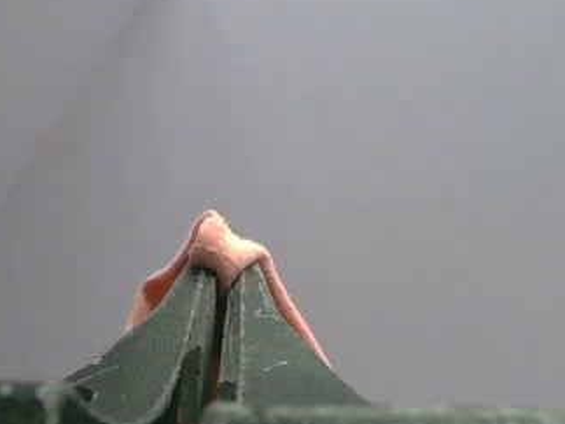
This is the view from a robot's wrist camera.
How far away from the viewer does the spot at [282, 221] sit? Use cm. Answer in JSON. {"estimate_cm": 73.1}
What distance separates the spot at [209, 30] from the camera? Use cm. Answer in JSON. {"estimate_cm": 75.9}
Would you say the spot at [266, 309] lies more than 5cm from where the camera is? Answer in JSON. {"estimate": true}
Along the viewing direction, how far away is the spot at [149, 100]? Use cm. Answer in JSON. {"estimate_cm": 76.2}
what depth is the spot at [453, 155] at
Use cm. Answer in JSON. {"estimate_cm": 72.4}
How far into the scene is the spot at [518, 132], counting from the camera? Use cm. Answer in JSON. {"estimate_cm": 72.2}
